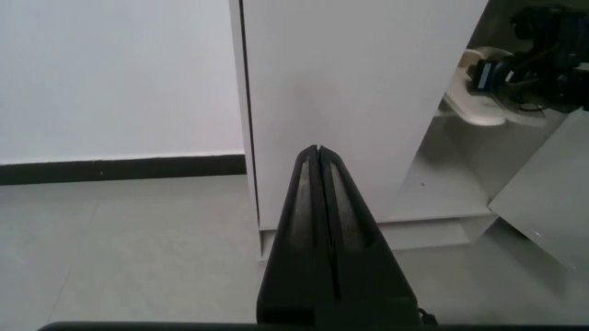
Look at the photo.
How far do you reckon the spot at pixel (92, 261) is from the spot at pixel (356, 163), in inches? 20.9 in
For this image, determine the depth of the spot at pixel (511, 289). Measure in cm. 57.3 cm
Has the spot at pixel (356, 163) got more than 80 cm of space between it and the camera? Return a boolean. False
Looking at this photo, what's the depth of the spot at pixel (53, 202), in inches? 24.8 in
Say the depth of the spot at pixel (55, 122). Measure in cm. 56.6 cm
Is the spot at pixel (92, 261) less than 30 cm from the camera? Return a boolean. False
